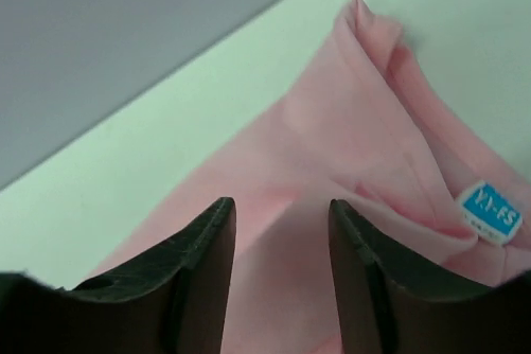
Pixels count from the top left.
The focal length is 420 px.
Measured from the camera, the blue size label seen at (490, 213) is 0.17m away.
